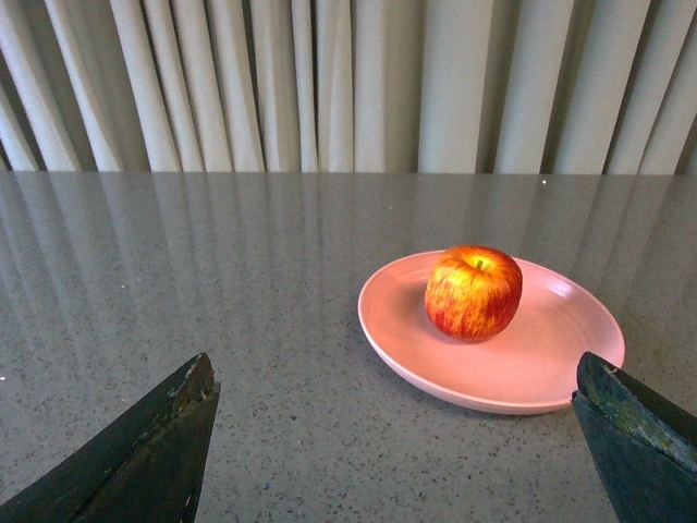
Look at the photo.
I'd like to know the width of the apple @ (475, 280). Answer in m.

0.066 metres

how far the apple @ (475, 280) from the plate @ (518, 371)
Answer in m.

0.074 metres

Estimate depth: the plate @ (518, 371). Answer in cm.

31.2 centimetres

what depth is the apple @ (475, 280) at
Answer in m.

0.303 metres

